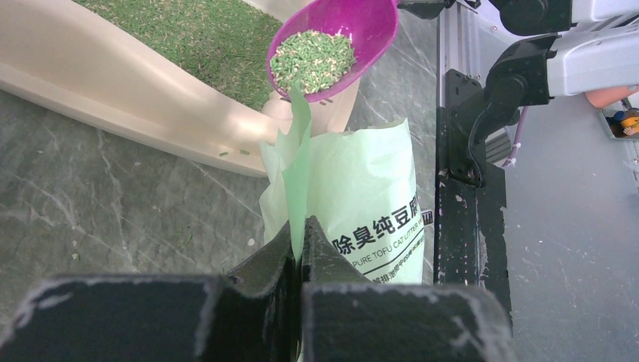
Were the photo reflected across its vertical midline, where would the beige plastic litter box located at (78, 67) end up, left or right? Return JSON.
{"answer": "right"}

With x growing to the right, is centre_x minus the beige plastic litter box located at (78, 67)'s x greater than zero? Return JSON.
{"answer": "yes"}

